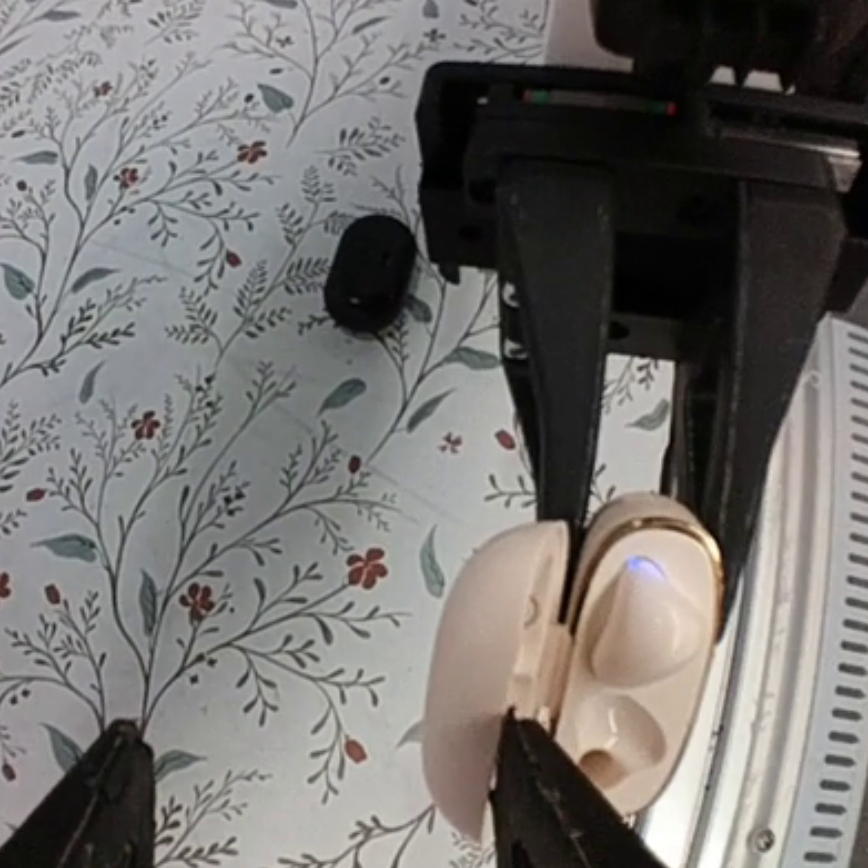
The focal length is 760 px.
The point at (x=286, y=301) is 0 millimetres above the table.
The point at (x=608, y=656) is 211 millimetres above the table.
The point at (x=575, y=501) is 205 millimetres above the table.
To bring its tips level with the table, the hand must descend 211 millimetres.
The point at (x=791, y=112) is 231 millimetres above the table.
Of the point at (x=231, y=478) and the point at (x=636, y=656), the point at (x=231, y=478) is lower.
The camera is 318 millimetres above the table.
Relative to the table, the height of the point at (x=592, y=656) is 208 millimetres.
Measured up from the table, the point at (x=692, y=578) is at 217 millimetres.
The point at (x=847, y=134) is 230 millimetres above the table.
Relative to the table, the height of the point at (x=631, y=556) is 216 millimetres.
